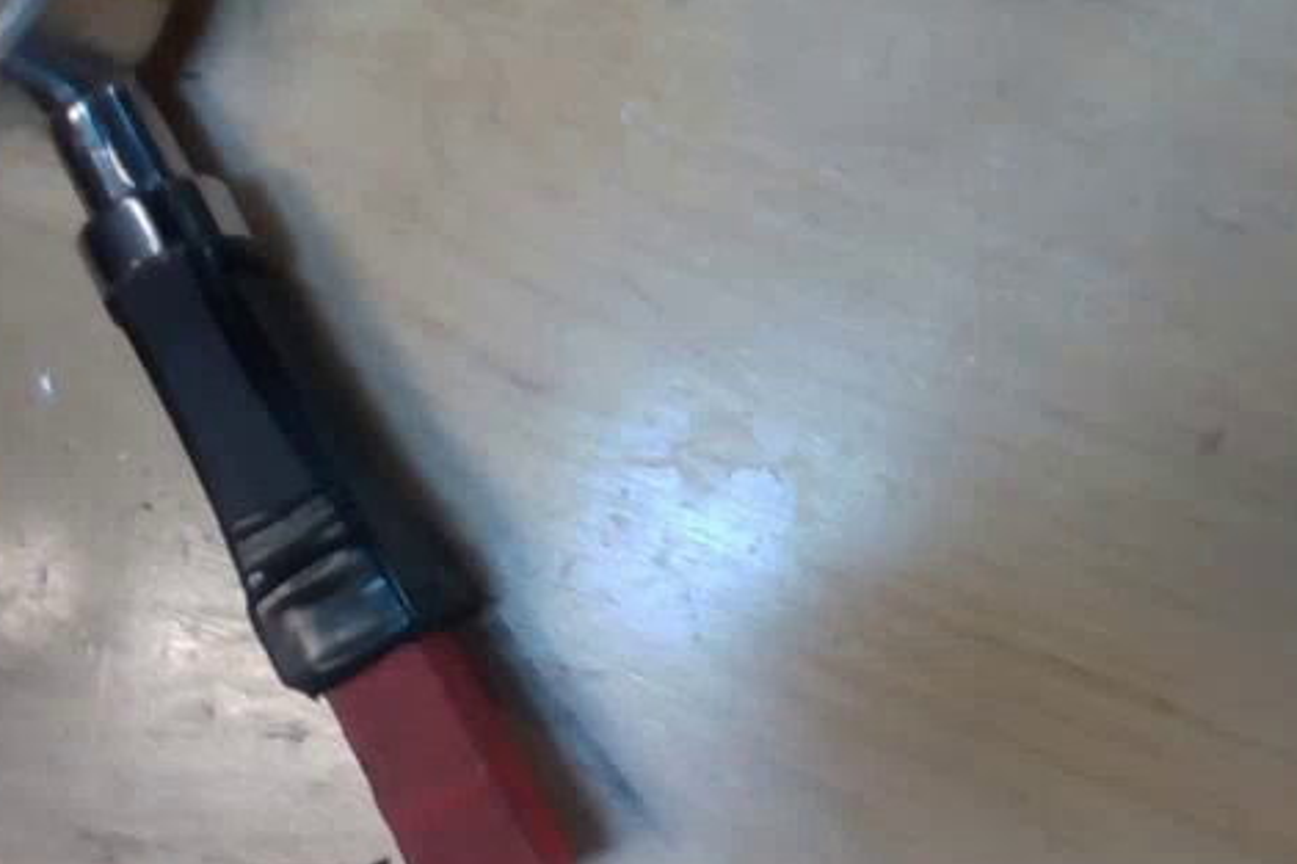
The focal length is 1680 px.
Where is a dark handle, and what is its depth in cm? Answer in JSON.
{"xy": [340, 592], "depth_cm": 26.8}
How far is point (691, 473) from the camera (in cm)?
28.9
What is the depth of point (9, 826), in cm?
30.4
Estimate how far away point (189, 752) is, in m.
0.300
